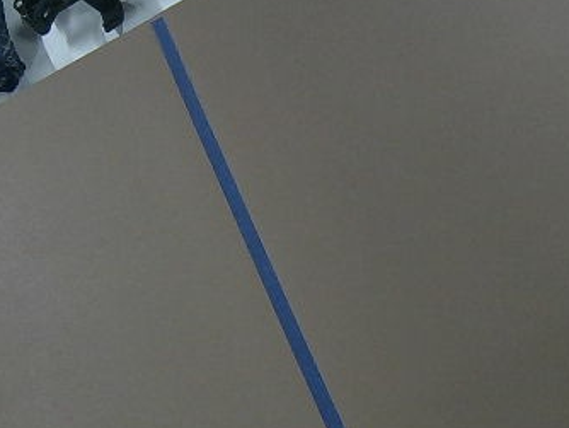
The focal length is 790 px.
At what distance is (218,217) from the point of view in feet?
1.706

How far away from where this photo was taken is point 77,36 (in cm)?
69.8

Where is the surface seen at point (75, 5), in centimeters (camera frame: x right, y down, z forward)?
(-18.0, -17.9, 70.7)

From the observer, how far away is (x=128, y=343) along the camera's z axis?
0.512 metres

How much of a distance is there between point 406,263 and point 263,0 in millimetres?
212

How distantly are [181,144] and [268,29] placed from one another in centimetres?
9.8

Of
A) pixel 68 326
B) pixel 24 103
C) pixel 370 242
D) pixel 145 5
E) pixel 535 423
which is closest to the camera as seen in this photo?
pixel 535 423

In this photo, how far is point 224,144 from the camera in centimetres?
53.4

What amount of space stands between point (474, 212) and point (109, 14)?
1.221 ft

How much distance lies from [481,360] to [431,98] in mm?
168

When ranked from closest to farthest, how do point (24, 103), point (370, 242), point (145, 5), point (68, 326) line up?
point (370, 242) → point (68, 326) → point (24, 103) → point (145, 5)

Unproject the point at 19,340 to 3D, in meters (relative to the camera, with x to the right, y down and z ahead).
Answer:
(-0.177, 0.084, 0.533)

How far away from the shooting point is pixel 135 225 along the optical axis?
535 mm

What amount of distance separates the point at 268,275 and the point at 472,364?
0.138m

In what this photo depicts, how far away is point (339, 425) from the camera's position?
46.1 cm

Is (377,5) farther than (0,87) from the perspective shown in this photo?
No

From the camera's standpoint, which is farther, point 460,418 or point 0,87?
point 0,87

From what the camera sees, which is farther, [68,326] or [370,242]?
[68,326]

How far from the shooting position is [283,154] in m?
0.520

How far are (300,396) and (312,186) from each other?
5.22 inches

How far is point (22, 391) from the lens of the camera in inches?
20.56

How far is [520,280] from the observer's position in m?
0.457

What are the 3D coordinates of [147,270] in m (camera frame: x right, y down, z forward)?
(-0.090, 0.037, 0.523)
